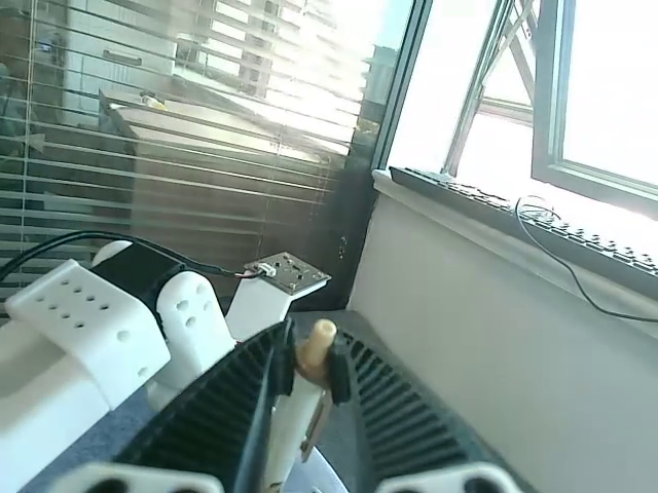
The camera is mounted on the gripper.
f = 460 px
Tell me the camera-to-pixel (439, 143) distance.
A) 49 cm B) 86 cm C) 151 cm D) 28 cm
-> B
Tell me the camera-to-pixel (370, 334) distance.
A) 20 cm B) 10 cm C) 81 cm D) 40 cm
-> C
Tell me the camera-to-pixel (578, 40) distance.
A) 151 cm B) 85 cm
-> B
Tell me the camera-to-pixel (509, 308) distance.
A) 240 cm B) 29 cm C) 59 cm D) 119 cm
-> C
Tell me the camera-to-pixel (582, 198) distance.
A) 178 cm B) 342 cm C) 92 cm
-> C
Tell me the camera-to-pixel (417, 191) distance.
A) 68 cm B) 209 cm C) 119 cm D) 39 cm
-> A
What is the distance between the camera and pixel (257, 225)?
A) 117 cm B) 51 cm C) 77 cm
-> C
